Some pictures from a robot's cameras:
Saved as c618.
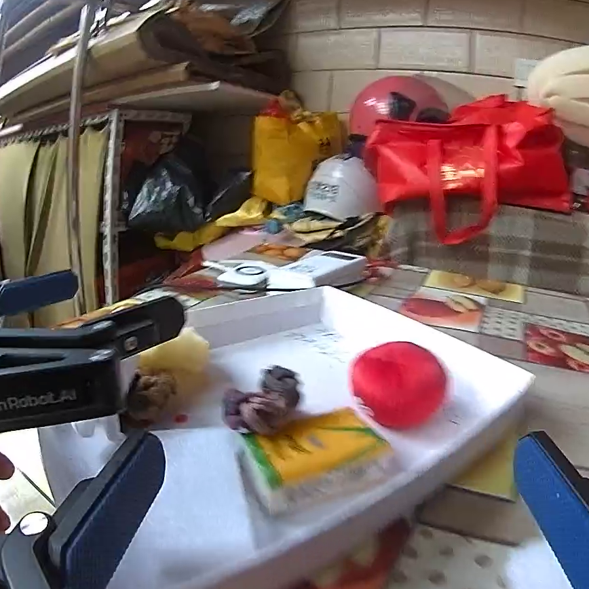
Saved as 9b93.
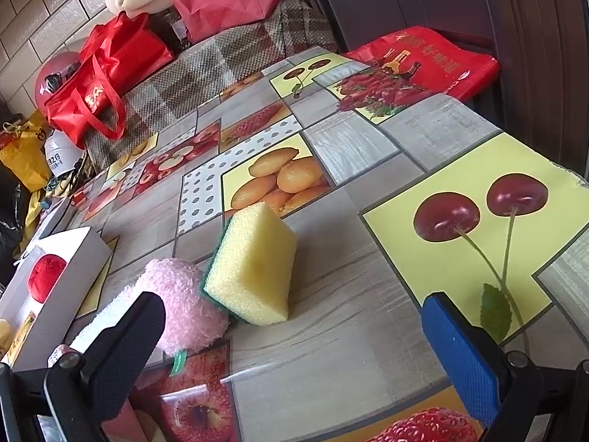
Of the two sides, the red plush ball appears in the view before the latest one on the right.
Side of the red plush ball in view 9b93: left.
